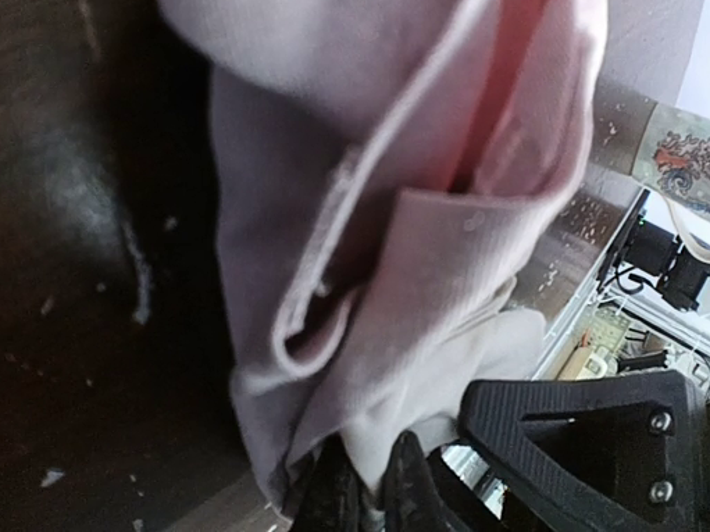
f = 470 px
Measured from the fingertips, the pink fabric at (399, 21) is 9 cm away.
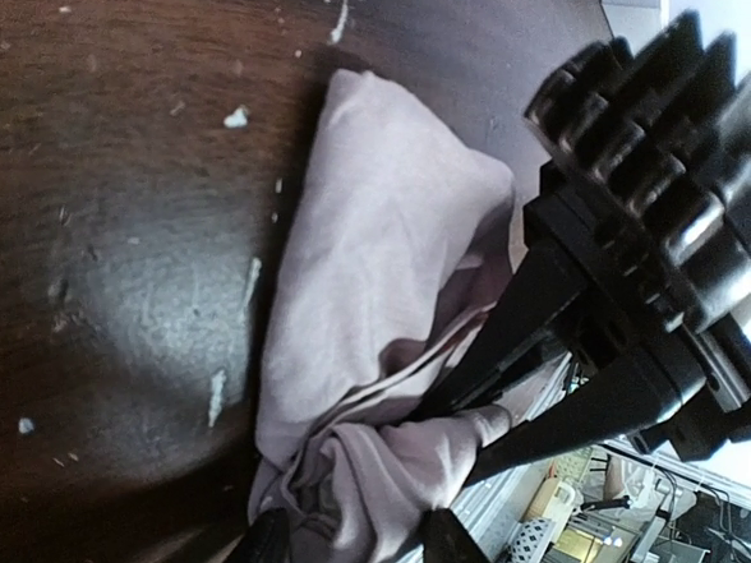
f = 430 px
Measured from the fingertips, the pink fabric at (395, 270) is 6 cm away.
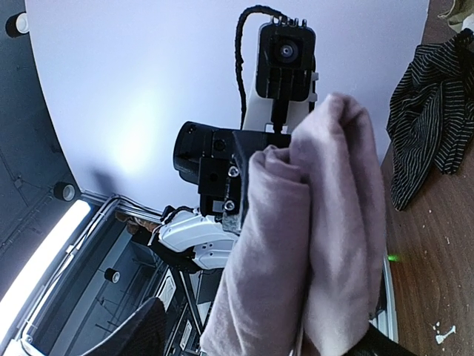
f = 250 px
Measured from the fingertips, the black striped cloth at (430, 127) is 28 cm away.
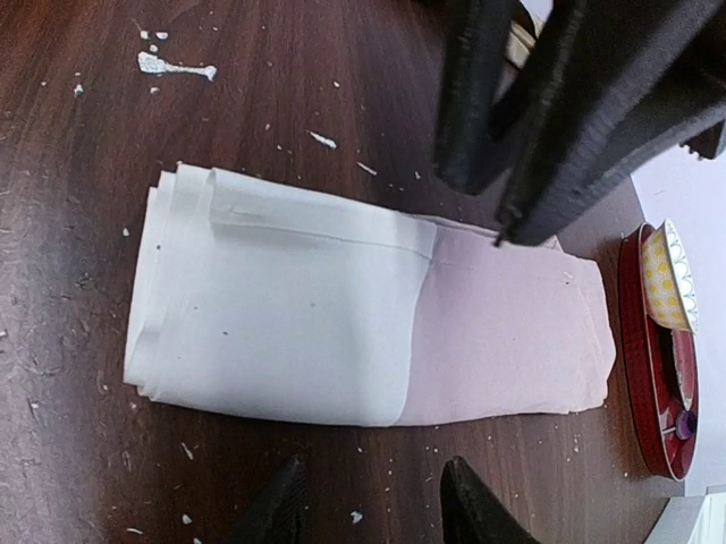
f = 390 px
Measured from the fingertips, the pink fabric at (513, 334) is 10 cm away.
